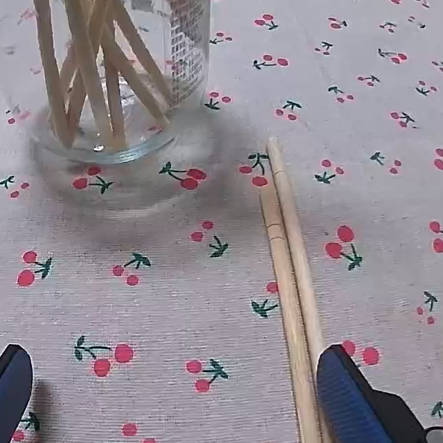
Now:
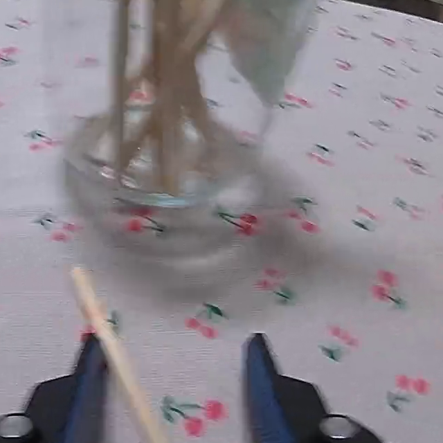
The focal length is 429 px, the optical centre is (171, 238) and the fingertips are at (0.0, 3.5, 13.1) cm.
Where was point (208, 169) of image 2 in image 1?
[159, 128]
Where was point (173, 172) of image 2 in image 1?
[109, 132]
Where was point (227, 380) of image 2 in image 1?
[140, 326]
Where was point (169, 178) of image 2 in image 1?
[107, 136]
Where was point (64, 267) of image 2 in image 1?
[15, 220]
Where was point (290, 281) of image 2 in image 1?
[226, 233]
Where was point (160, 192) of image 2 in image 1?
[107, 151]
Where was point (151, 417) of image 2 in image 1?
[62, 358]
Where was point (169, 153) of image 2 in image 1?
[98, 111]
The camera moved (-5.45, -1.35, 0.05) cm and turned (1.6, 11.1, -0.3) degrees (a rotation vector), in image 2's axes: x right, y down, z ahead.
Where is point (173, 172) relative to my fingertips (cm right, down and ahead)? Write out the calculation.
Match in image 1: (109, 132)
Lens distortion: small
Corrected for the turn = (109, 132) rotated by (-1.6, -11.1, 0.3) degrees = (22, 139)
Shift in x = 22 − 173 = -151 px
Pixels from centre = 22 − 171 = -149 px
Depth = (focal length × move right − pixels from centre × move ahead) / shift = (429 × (-5.45) − (-149) × 0.05) / (-151) = (-2338.05 − (-7.45)) / (-151) = -2330.6 / (-151) = 15.4 cm
Right of the camera = (x − centre x) × depth / focal length = (173 − 171) × 15.4 / 429 = 0.1 cm
Down from the camera = (y − centre y) × depth / focal length = (172 − 238) × 15.4 / 429 = -2.4 cm
From the fingertips = (right, down, depth) − fingertips = (0.1, -2.4, 15.4) − (0.0, 3.5, 13.1) = (0.1, -5.9, 2.3) cm
If I closed now, would that point be between the fingertips? no
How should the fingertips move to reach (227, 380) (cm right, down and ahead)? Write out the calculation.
Match in image 1: (140, 326)
Lens distortion: small
Corrected for the turn = (140, 326) rotated by (-1.6, -11.1, 0.3) degrees = (53, 341)
Shift in x = 53 − 227 = -174 px
Pixels from centre = 53 − 171 = -118 px
Depth = (focal length × move right − pixels from centre × move ahead) / shift = (429 × (-5.45) − (-118) × 0.05) / (-174) = (-2338.05 − (-5.9)) / (-174) = -2332.15 / (-174) = 13.4 cm
Right of the camera ≈ 1.8 cm
Down from the camera ≈ 4.6 cm
From the fingertips = (right, down, depth) − fingertips = (1.8, 4.6, 13.4) − (0.0, 3.5, 13.1) = (1.8, 1.1, 0.3) cm
If I closed now, would that point be between the fingertips? maybe
